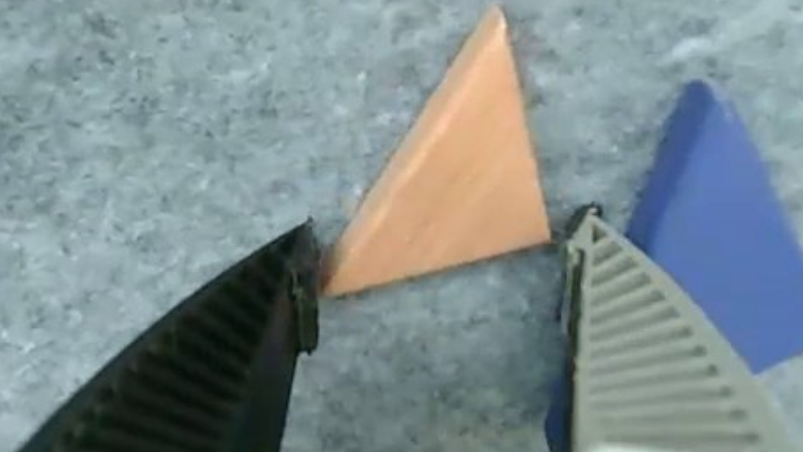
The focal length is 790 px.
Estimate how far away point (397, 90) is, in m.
0.111
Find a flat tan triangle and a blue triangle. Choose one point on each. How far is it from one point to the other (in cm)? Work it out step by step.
Flat tan triangle: at (449, 172), depth ~ 10.6 cm
Blue triangle: at (726, 228), depth ~ 10.3 cm
Offset across the image ~ 3.6 cm
Depth offset = 10.6 - 10.3 = 0.3 cm
Straight-line distance = sqrt(offset across the image**2 + depth offset**2) = sqrt(3.6**2 + 0.3**2) = 3.6 cm
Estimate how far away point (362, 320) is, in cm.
12.9
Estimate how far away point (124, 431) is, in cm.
8.5
